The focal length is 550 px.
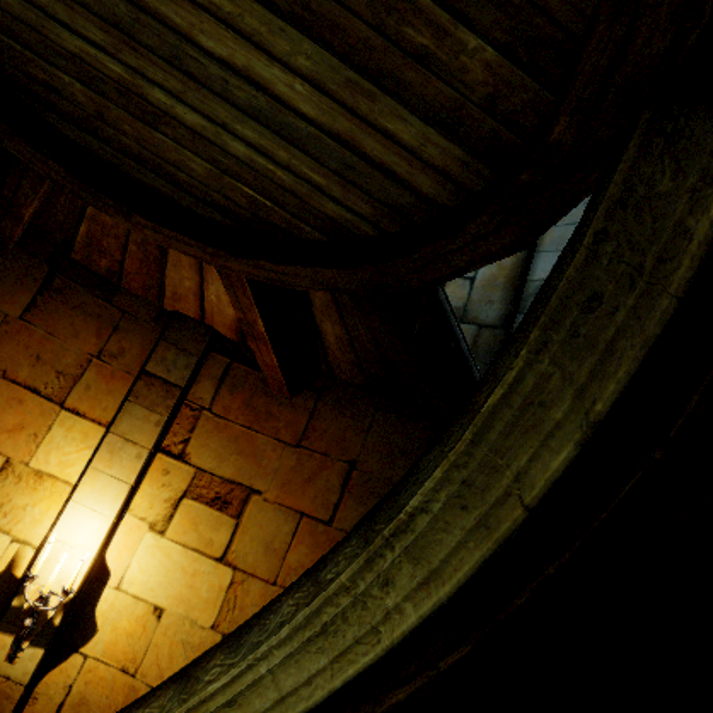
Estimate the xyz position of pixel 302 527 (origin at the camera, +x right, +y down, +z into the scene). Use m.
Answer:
(-0.54, 1.67, 5.33)

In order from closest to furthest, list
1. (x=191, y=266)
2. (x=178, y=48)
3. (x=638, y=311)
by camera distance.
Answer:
(x=638, y=311) < (x=178, y=48) < (x=191, y=266)

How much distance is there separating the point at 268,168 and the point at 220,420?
11.6 ft

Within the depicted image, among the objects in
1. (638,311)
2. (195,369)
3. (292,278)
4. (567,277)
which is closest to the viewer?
(638,311)

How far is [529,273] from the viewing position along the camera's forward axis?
587cm

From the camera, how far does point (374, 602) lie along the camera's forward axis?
2145mm

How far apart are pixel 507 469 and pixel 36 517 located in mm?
4909

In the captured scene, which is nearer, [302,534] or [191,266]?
[191,266]

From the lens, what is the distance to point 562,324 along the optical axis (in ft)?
5.96

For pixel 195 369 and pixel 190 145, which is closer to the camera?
pixel 190 145

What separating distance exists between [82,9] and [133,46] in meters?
0.25

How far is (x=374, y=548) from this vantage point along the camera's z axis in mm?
2096

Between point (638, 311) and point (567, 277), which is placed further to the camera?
point (567, 277)

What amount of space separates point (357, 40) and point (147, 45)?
1029 mm

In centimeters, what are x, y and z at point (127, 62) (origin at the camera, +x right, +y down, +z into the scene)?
(-111, -141, 250)

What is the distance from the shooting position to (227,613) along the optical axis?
505 centimetres

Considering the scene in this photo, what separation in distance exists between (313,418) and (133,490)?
196cm

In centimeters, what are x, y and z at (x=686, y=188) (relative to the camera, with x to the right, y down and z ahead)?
(90, -46, 159)

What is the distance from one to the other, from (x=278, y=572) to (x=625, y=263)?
14.6 feet

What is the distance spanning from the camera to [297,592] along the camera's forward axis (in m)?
2.25

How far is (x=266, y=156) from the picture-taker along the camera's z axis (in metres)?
2.77

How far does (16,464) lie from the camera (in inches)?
199

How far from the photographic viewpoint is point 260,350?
4888 mm
